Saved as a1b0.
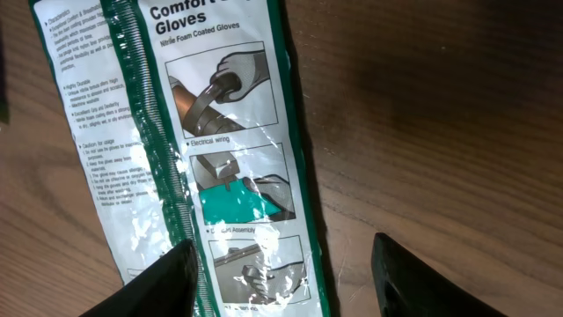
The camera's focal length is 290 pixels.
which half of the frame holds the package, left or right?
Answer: left
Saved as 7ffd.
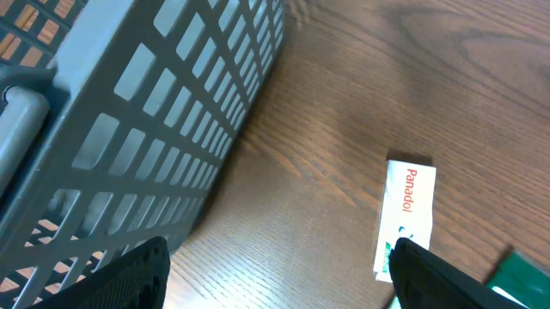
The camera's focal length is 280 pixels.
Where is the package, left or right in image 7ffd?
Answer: right
